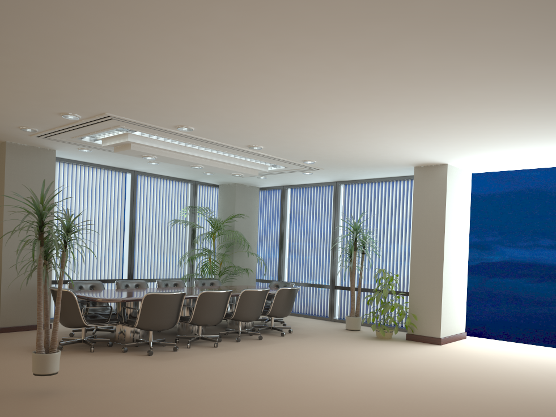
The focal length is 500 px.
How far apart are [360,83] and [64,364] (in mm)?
4645

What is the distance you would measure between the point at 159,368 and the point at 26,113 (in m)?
3.54

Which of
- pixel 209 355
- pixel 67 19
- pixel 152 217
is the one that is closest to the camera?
pixel 67 19

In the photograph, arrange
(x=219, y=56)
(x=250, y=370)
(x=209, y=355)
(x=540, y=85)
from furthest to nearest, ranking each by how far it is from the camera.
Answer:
(x=209, y=355) > (x=250, y=370) > (x=540, y=85) > (x=219, y=56)

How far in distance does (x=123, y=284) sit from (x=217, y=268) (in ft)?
9.86

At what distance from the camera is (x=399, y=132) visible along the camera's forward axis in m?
6.53

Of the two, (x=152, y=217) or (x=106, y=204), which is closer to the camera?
(x=106, y=204)

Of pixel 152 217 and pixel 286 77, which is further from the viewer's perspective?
pixel 152 217

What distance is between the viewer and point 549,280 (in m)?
30.8

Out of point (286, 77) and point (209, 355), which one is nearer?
point (286, 77)

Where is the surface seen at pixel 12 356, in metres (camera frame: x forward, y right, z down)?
(6.22, -3.38, 1.87)

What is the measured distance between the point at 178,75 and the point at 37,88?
65.3 inches

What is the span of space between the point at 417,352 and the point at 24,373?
5.38m

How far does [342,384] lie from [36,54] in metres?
4.38

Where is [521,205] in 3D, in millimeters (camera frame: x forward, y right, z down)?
(31944, 15556, -184)

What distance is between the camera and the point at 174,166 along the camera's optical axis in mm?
9873

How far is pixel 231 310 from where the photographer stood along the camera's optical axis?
907 cm

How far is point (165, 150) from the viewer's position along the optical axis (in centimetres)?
782

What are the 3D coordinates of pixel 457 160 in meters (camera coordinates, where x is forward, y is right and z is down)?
(8.16, 2.89, -0.76)

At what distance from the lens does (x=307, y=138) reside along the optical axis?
706cm

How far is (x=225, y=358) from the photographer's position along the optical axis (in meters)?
6.54

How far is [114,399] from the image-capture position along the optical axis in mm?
4570

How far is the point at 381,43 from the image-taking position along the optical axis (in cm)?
390
